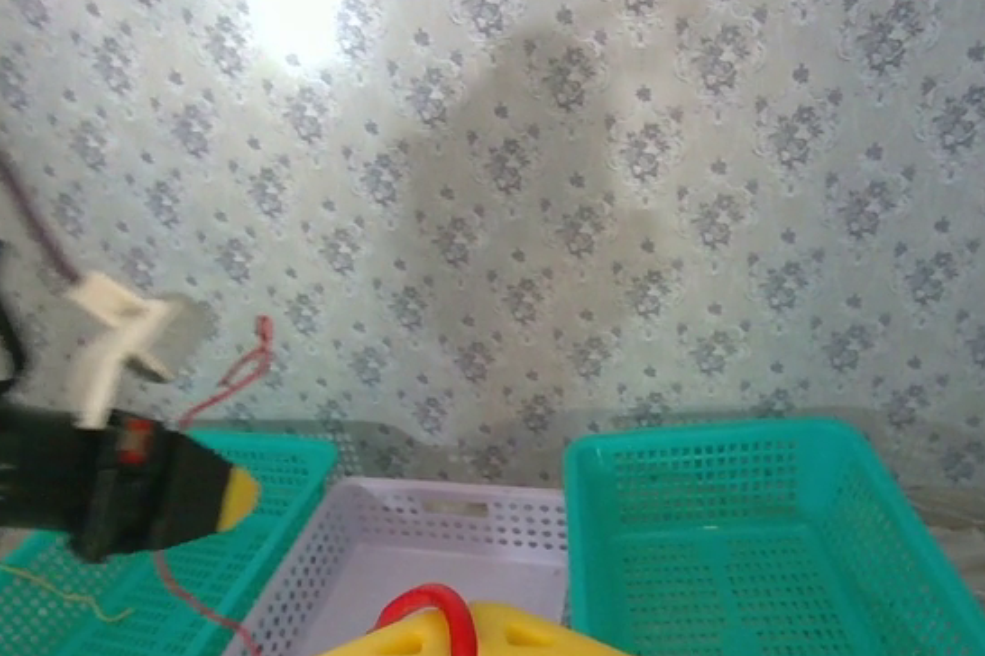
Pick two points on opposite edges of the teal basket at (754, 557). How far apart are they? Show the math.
Physical size ≈ 26.2 cm
Opposite edges: (572, 615), (984, 615)
Size in the image = 984 - 572 = 412 px
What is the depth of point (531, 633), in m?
0.08
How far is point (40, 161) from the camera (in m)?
0.70
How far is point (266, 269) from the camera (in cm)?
71.7
